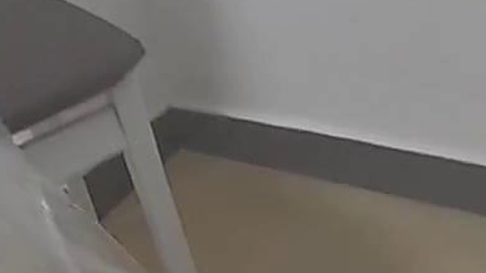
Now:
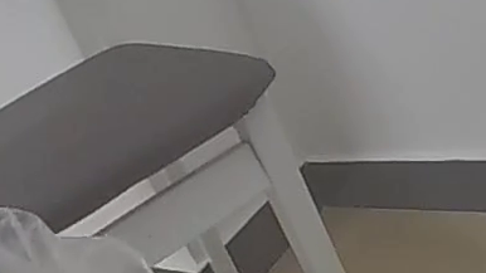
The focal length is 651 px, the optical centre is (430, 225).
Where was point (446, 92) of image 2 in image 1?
[305, 70]
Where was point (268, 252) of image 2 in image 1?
[115, 192]
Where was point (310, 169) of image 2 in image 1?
[169, 119]
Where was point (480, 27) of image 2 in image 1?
[344, 19]
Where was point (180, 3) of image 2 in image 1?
out of view
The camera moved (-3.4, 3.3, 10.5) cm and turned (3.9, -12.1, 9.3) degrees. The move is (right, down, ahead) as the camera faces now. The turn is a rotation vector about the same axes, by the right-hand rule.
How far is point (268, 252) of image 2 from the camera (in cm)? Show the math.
Match in image 1: (115, 192)
Lens distortion: too large to triangulate
Estimated depth ≈ 100.6 cm
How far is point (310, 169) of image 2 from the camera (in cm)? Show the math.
Match in image 1: (169, 119)
Lens distortion: too large to triangulate
Estimated depth ≈ 107.8 cm
